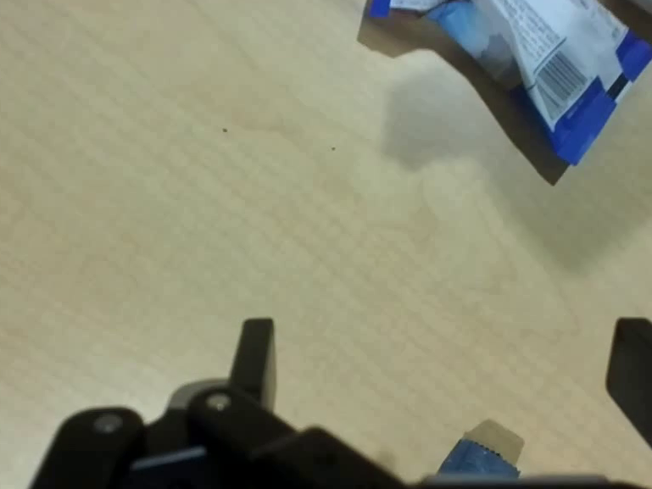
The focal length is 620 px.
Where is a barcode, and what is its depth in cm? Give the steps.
Position in the image: (561, 80)
Opposite edges: (542, 99), (575, 67)
Size in the image = sqrt((575 - 542)**2 + (99 - 67)**2) = 46 px
Real size ~ 2.1 cm
Depth = focal length * real size / size in the image = 620 * 2.1 / 46 = 28.3 cm
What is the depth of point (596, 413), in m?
0.308
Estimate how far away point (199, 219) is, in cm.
30.2
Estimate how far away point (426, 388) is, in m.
0.308
